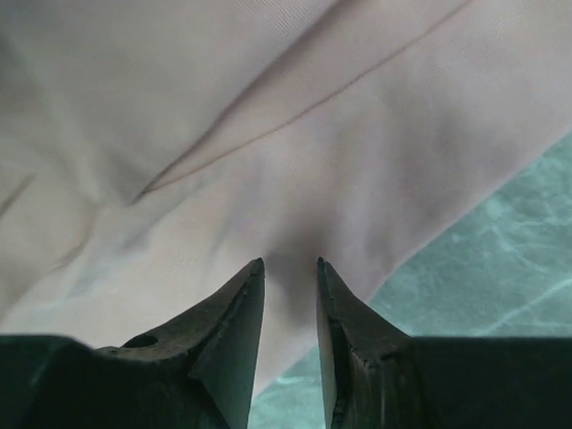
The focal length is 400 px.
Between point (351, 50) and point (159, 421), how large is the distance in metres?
0.12

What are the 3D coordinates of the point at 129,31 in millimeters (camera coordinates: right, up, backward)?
(-42, 49, -109)

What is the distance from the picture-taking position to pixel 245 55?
0.12m

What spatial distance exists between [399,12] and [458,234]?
0.09m

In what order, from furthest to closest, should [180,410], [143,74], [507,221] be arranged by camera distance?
[507,221]
[143,74]
[180,410]

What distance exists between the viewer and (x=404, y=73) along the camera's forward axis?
135 mm

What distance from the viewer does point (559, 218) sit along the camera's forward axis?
0.16 m

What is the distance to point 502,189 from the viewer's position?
0.508ft

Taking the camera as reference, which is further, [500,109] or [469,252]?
[469,252]

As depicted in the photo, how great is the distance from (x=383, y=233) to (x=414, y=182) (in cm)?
2.5

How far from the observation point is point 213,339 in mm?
78

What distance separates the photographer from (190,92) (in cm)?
12.0

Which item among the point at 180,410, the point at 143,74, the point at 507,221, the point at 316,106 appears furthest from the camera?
the point at 507,221

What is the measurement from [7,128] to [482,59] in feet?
0.51

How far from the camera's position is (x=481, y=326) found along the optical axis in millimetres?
186

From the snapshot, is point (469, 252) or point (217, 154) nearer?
point (217, 154)

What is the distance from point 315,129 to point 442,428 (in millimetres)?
124

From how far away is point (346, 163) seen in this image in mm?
149

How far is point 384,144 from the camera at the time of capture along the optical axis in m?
0.15

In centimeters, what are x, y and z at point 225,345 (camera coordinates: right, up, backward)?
(-1.3, -2.7, -8.3)

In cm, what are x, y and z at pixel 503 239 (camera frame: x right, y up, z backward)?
(9.3, -1.1, -16.5)

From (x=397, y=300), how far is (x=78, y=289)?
13.7cm

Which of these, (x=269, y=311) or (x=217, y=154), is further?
(x=269, y=311)
